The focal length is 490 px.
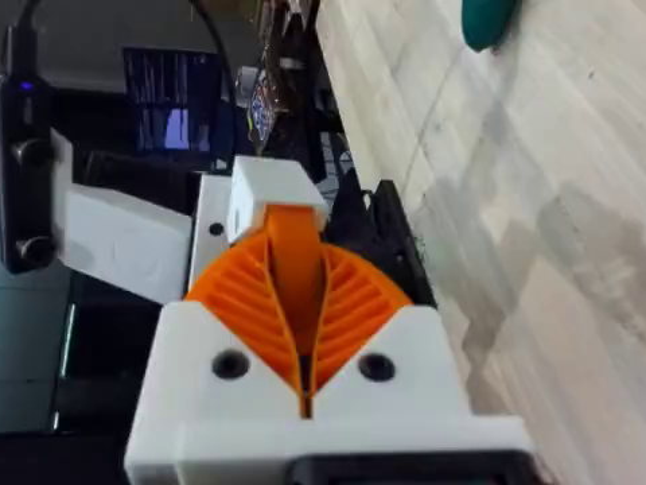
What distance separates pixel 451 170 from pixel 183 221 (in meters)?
0.214

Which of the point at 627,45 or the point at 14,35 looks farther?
the point at 14,35

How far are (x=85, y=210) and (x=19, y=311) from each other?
3798mm

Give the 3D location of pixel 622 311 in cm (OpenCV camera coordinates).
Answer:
(14.0, 3.3, 24.2)

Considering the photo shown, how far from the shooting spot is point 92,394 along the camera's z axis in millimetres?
3430

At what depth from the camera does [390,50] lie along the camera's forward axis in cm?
51.0

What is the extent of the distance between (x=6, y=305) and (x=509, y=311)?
397.2 cm

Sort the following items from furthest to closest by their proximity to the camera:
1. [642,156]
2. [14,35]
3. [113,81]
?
[113,81] → [14,35] → [642,156]

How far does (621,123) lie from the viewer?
243 millimetres

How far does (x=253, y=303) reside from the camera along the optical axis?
135mm

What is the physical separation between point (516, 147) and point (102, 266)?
0.273 meters

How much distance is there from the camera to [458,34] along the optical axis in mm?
385

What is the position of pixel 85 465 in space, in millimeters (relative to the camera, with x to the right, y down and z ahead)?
(-783, 735, 1583)

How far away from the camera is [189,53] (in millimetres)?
1495

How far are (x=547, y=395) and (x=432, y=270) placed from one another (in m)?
0.150

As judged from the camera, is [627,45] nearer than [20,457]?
Yes

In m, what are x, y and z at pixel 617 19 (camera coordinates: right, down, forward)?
(0.142, -0.108, 0.246)

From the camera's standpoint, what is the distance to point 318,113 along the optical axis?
33.00 inches

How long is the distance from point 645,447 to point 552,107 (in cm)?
17.8

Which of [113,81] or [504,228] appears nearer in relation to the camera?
[504,228]

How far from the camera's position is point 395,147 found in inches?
19.64

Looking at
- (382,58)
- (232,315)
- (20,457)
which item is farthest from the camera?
(20,457)

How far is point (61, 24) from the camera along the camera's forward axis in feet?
7.948
